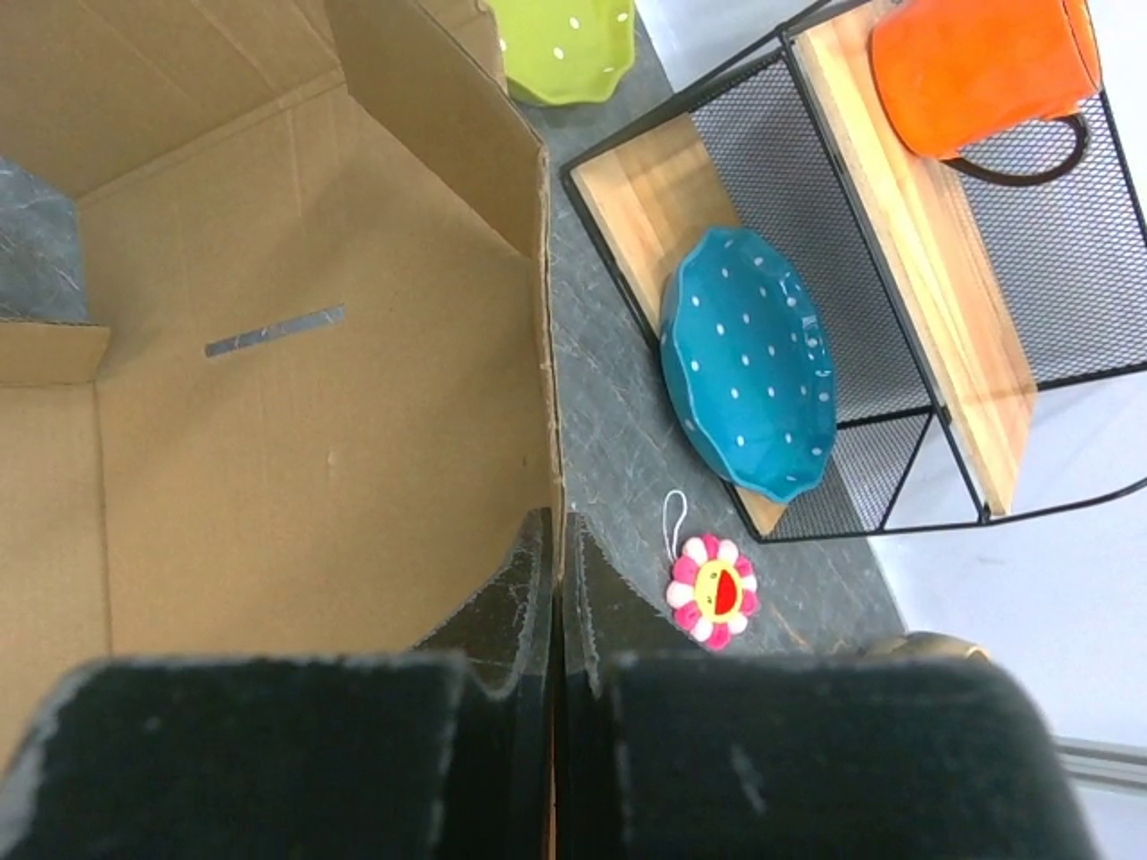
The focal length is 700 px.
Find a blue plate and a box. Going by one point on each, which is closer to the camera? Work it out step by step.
Blue plate: pixel (746, 359), depth ~ 50.2 cm
Box: pixel (273, 162), depth ~ 20.9 cm
Depths: 20.9 < 50.2
Closer: box
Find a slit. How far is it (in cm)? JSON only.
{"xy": [325, 318], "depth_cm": 20.1}
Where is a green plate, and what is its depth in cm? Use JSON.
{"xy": [567, 49], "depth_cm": 45.1}
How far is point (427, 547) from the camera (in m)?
0.181
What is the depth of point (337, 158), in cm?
19.9
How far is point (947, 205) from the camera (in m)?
0.426
